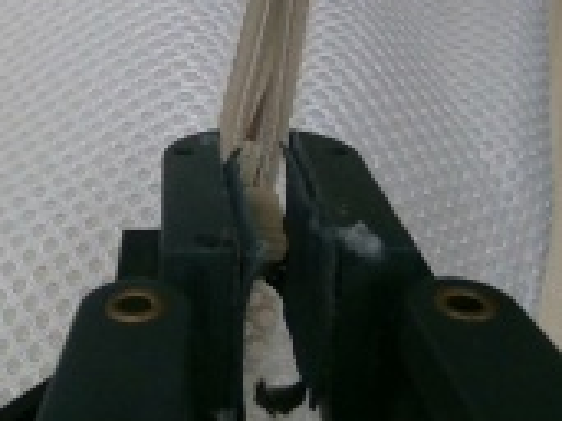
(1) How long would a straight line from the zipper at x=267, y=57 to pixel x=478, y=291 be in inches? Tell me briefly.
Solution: About 4.3 inches, straight-line.
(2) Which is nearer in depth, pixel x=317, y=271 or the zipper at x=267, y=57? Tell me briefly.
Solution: Pixel x=317, y=271 is in front.
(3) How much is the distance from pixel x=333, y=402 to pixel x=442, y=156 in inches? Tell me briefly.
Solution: About 3.8 inches, straight-line.
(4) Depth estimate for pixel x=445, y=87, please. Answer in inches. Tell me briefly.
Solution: Somewhere near 6.8 inches.
